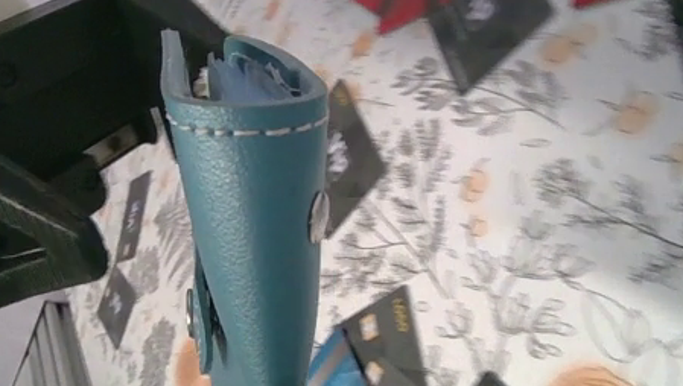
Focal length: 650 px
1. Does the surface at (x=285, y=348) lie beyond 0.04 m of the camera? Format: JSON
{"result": true}
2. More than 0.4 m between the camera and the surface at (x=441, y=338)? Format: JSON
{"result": false}
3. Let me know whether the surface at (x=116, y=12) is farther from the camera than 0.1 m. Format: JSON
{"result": true}
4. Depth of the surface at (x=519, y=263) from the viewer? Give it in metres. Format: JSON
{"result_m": 0.252}
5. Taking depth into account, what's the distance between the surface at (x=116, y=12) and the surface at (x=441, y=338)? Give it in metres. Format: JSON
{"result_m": 0.176}
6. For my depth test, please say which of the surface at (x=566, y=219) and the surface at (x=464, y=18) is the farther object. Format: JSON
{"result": "surface at (x=464, y=18)"}
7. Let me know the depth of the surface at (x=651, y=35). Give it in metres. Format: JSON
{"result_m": 0.236}
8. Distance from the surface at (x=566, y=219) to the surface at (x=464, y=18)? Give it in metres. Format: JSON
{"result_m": 0.119}
